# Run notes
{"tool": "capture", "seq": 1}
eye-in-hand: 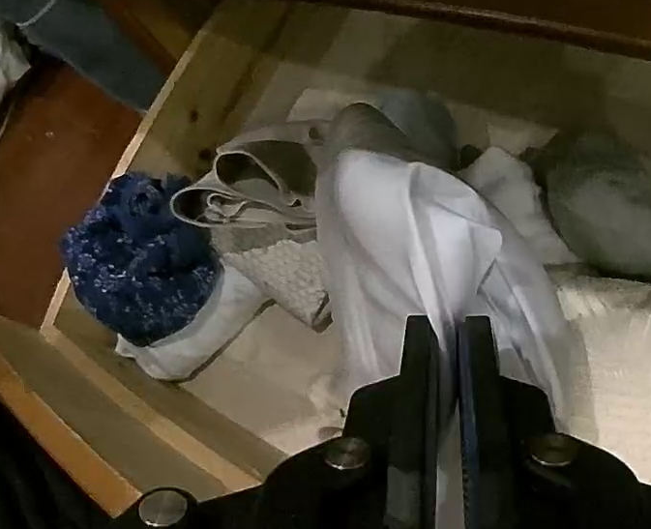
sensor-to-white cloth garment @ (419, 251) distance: 13 centimeters.
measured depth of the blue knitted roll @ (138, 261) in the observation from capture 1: 27 centimeters.
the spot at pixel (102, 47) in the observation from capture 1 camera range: 35 centimeters.
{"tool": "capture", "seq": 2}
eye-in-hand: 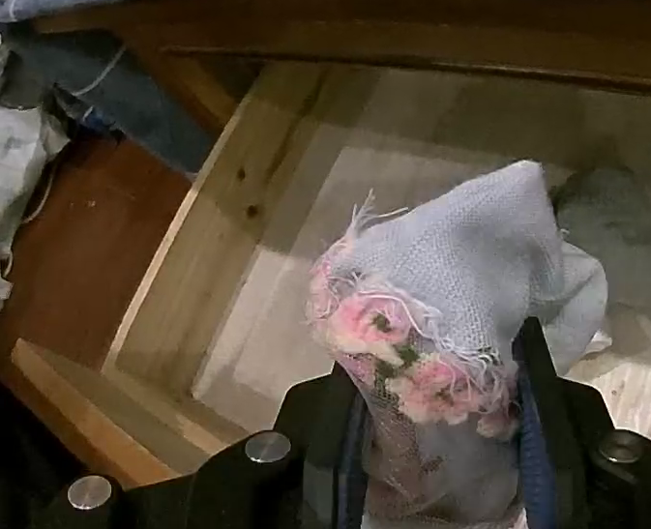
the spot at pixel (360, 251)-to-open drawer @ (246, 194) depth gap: 29 centimeters.
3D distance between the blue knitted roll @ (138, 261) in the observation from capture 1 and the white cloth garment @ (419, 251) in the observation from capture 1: 18 centimeters.
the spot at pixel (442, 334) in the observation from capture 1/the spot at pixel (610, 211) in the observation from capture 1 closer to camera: The spot at pixel (442, 334) in the observation from capture 1.
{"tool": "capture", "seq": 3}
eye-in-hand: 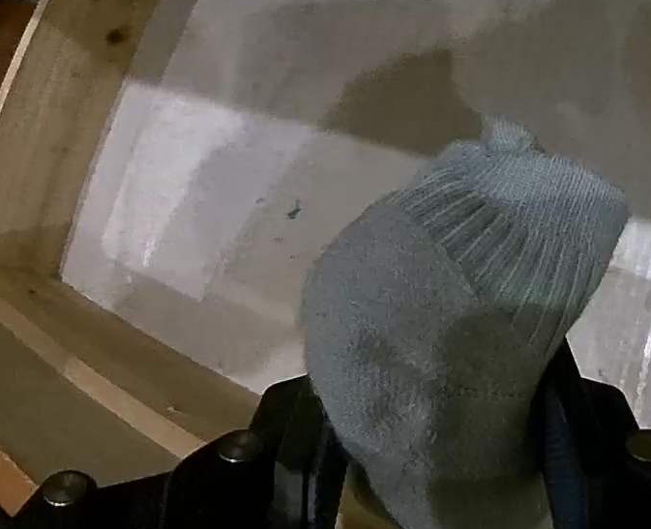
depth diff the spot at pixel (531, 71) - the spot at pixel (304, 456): 12 centimeters.
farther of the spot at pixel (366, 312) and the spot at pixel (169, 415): The spot at pixel (169, 415).
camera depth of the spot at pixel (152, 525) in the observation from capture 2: 8 centimeters.
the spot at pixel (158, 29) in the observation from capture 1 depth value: 32 centimeters.
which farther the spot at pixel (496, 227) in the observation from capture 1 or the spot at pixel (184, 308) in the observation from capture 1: The spot at pixel (184, 308) in the observation from capture 1.
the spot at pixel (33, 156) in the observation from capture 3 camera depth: 28 centimeters.
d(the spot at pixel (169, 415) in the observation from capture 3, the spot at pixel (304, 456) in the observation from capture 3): 12 centimeters.
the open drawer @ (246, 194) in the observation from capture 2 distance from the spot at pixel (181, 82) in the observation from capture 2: 9 centimeters.
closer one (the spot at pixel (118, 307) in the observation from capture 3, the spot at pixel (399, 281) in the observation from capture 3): The spot at pixel (399, 281) in the observation from capture 3.
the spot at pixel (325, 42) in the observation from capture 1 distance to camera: 38 centimeters.
